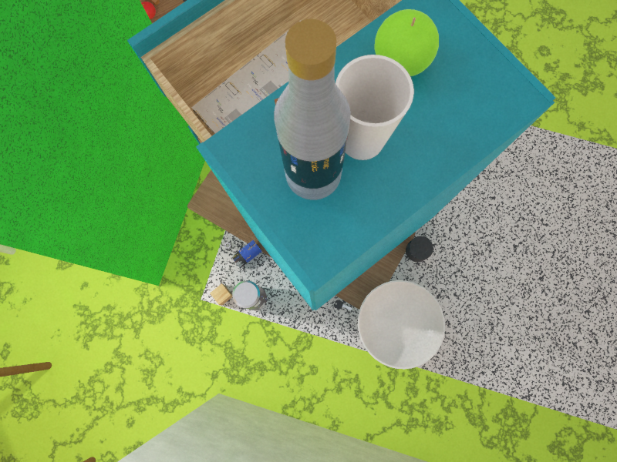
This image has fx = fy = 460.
1. Please report the distance between the lens and the block at 221,294. Measure in centimetres.
97.4
2. Of the bottle at 311,112 and the can at 249,296, which one is farther from the camera?
can
3. Let me check the distance from the can at 249,296 to the block at 221,294. Measure in centimetres.
12.6
4. Give me the range from the camera to the cylinder at 419,249. Measure in centimetres.
97.8
